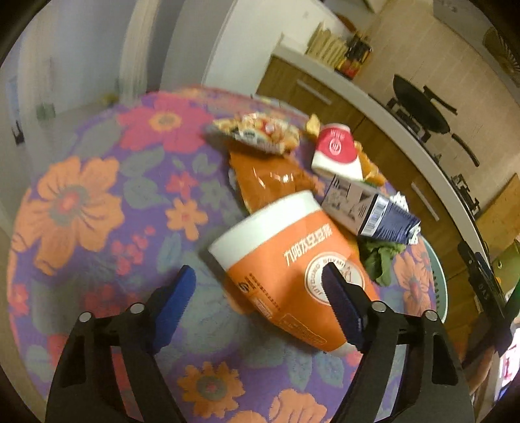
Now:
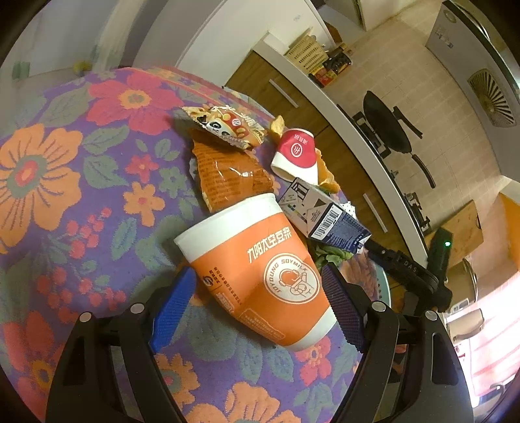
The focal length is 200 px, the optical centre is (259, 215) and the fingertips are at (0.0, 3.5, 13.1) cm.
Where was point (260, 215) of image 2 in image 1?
[296, 215]
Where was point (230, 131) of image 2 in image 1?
[264, 137]
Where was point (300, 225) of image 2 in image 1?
[348, 223]
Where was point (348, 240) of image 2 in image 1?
[398, 231]
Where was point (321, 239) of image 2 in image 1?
[372, 235]
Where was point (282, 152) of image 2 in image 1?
[321, 150]
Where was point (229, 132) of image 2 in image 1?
[264, 138]
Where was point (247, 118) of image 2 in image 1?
[280, 122]
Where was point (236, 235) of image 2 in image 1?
[271, 238]
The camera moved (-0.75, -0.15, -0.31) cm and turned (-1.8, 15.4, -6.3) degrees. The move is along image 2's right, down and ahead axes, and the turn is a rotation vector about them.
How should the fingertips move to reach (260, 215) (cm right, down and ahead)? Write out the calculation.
Same point in image 1: (296, 215)
Lens distortion: too large to triangulate
Depth by eye ≈ 13.5 cm
Right of the camera = (x − centre x) × depth ÷ focal length = (260 − 259) × 13.5 ÷ 200 = 0.1 cm
Down from the camera = (y − centre y) × depth ÷ focal length = (215 − 215) × 13.5 ÷ 200 = 0.0 cm
Offset = (right, down, depth) − fingertips = (0.1, 0.0, 13.5) − (0.0, 3.5, 13.1) = (0.1, -3.5, 0.4) cm
If I closed now, would that point be between the fingertips? no
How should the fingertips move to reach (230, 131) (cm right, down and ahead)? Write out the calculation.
Same point in image 1: (264, 137)
Lens distortion: too large to triangulate
Depth by eye ≈ 21.3 cm
Right of the camera ≈ -3.4 cm
Down from the camera ≈ -9.6 cm
Offset = (right, down, depth) − fingertips = (-3.4, -9.6, 21.3) − (0.0, 3.5, 13.1) = (-3.4, -13.1, 8.2) cm
If I closed now, would that point be between the fingertips? no
